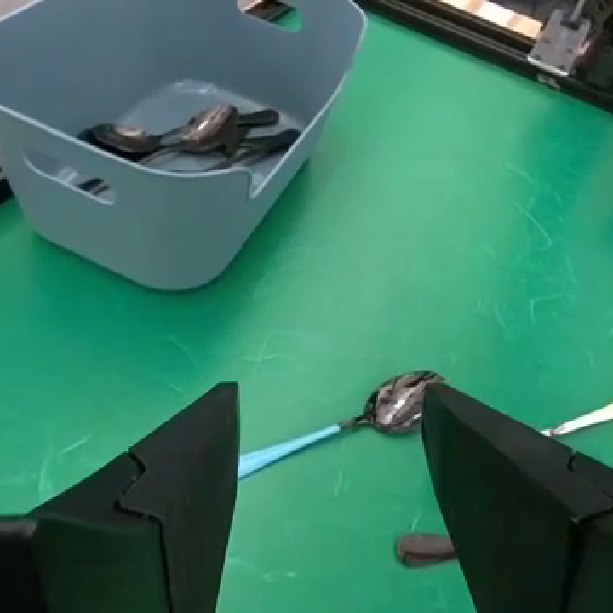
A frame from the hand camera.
Input: Quick sanity check: is the light-blue-handled spoon near column 390, row 416 closer than 9.7 centimetres to the end effector tips? Answer yes or no.
Output: no
Input: Along the approach direction, how far is the grey-blue bin near column 77, row 65 past the fingertips? Roughly is fine. Don't use digits.
Output: thirty-four centimetres
Input: how much sideways and how much vertical for the gripper to target the blue handle near column 259, row 458
Roughly is fine. Don't use digits.
Output: two centimetres left, thirteen centimetres down
Input: Distance the end effector must still advance to draw even with the blue handle near column 259, row 458? Roughly is fine. Don't use digits.
Output: seventeen centimetres
Input: Which way must you shift to be aligned with the grey-blue bin near column 77, row 65: left or right?
Output: left
